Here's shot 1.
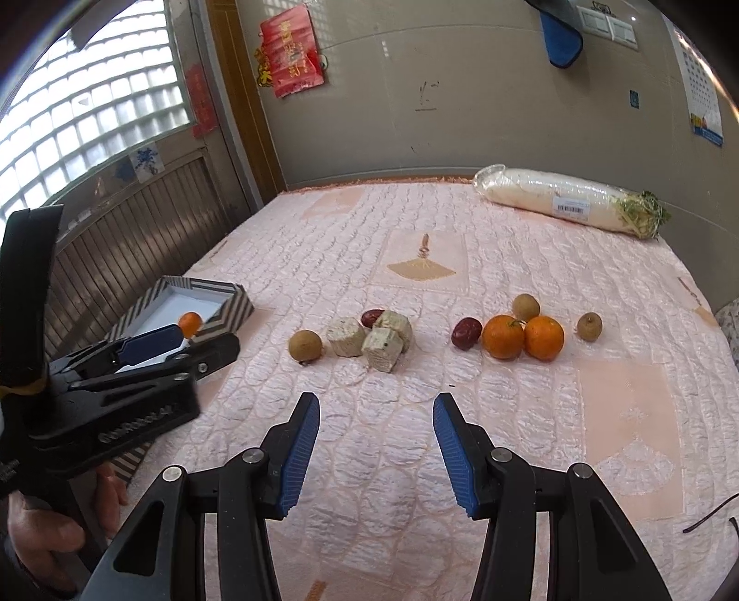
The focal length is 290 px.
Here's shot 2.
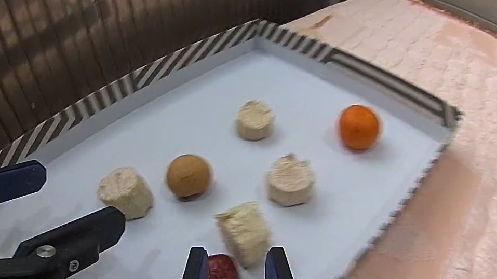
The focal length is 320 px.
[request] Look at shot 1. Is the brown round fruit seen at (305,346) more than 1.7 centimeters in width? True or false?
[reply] true
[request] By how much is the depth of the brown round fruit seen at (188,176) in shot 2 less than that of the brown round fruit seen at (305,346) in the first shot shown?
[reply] 3.7 centimeters
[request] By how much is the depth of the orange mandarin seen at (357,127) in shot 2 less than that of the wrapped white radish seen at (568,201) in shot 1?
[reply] 10.3 centimeters
